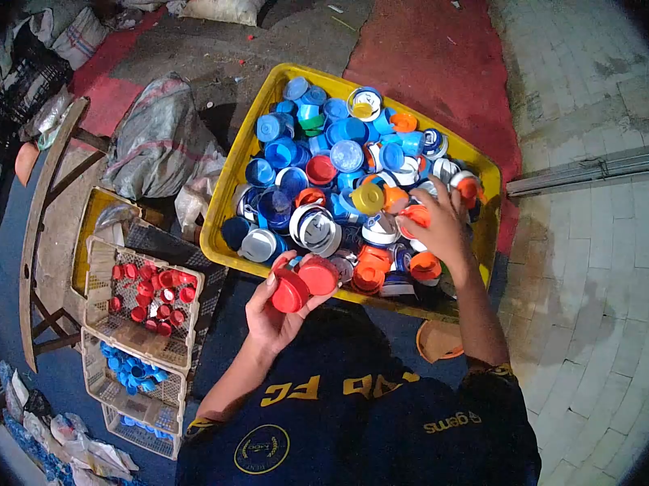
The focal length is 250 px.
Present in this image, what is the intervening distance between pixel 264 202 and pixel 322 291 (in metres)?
0.217

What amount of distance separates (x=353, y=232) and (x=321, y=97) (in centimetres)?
29.6

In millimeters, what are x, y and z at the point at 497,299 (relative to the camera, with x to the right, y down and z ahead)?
(1430, 462, 1650)

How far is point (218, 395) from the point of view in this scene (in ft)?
1.102

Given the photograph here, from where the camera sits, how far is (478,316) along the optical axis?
348mm

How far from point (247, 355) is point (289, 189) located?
11.88 inches

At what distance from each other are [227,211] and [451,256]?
40.3 centimetres

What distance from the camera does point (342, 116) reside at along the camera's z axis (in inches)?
19.76

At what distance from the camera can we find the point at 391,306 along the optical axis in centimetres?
45.5

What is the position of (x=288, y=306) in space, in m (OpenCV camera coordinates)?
(-0.049, 0.087, 0.331)

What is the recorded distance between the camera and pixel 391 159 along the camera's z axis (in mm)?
484

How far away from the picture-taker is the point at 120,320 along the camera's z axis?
72.9cm

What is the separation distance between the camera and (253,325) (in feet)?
1.108

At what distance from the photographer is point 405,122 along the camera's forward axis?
46.6 cm

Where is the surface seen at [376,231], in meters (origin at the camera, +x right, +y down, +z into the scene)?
(0.090, -0.020, 0.428)

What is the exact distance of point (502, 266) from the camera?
1708 mm
